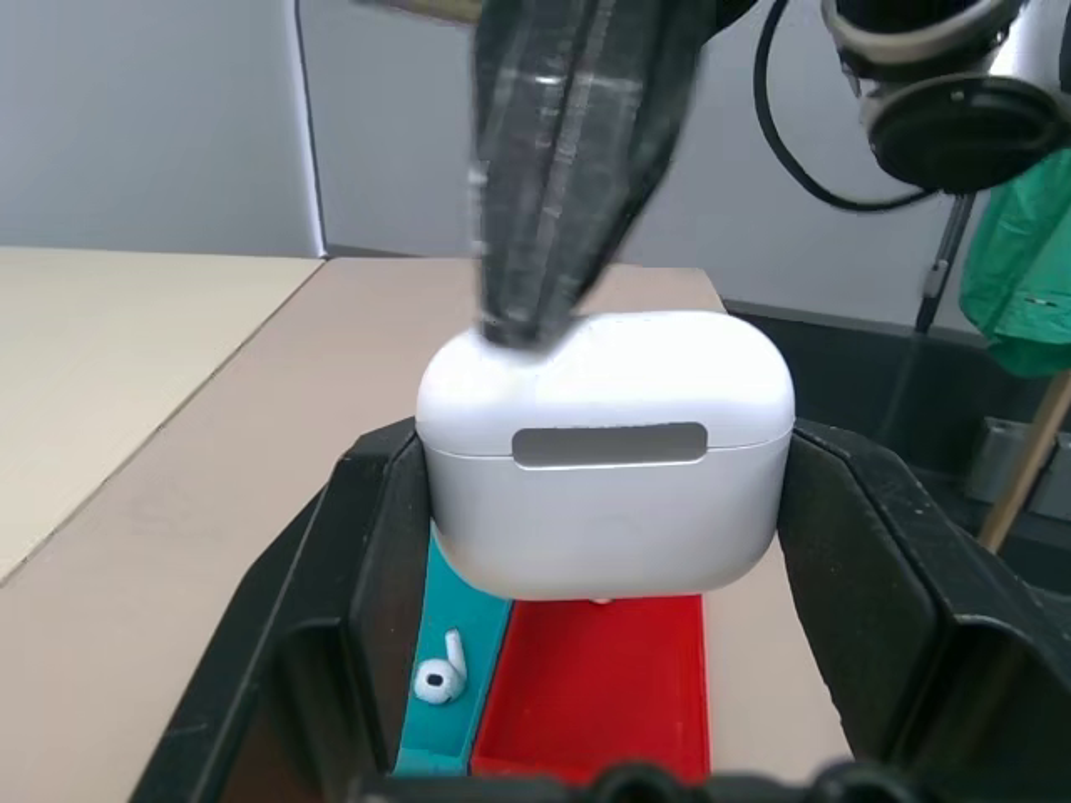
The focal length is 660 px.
Relative to the camera, where is the earbud? Axes are x right, y down, z forward; units are millimetres.
(-34, 100, 237)
